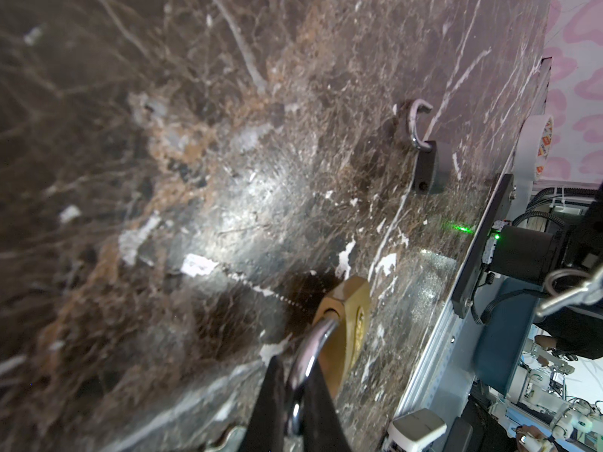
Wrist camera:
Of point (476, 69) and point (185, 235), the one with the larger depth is point (476, 69).
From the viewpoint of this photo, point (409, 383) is 285 mm away.
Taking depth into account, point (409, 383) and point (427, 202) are 201 mm apart.
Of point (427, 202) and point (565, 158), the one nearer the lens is point (427, 202).
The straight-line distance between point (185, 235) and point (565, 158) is 755 mm.
